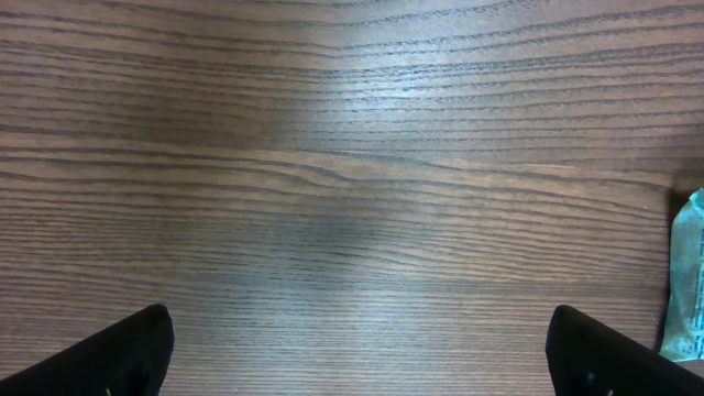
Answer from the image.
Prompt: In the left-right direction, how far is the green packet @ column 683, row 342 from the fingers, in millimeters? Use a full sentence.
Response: With respect to the gripper tips, the lateral displacement of the green packet @ column 683, row 342 is 232 millimeters to the right.

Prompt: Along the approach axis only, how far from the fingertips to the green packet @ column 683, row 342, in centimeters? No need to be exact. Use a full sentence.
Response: Looking down the gripper's axis, the fingertips are behind the green packet @ column 683, row 342 by 11 centimeters.

